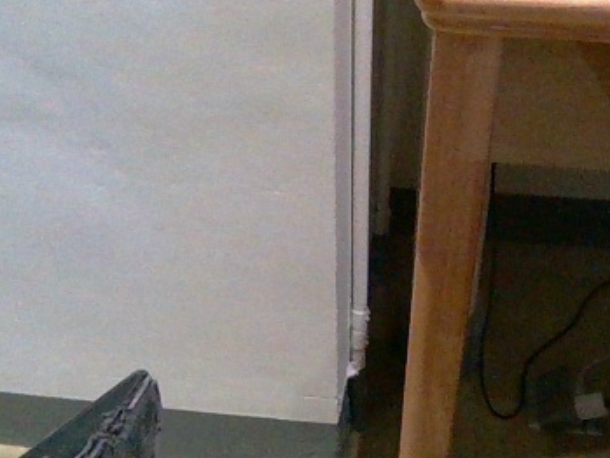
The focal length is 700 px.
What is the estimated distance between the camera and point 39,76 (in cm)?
74.1

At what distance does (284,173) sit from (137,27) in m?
0.203

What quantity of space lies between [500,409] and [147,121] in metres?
0.709

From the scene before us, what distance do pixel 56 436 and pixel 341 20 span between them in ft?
2.103

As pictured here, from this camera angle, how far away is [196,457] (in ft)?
3.277

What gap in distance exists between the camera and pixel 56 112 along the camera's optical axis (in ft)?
2.488

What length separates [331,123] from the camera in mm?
722

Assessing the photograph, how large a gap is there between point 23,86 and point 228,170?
223 millimetres

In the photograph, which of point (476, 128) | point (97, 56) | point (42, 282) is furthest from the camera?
point (42, 282)

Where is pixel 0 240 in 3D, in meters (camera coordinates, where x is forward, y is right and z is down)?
(0.858, -0.356, 0.014)

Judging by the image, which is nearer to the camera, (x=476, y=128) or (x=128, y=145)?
(x=476, y=128)

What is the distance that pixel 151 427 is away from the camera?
0.099 metres

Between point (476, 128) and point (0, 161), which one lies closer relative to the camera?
point (476, 128)

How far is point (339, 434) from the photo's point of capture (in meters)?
0.947

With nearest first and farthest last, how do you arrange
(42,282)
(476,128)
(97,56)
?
(476,128), (97,56), (42,282)

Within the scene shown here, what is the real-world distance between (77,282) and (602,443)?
0.784 metres

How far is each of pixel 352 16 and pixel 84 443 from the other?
0.675 m

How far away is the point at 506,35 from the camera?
0.344 m

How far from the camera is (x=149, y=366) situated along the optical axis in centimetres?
92.1

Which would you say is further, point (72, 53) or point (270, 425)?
point (270, 425)

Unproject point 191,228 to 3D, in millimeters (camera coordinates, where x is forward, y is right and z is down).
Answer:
(806, -126, 0)

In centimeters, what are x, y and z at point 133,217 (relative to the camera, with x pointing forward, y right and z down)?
(80.9, -19.1, -1.2)

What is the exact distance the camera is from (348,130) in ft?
2.461
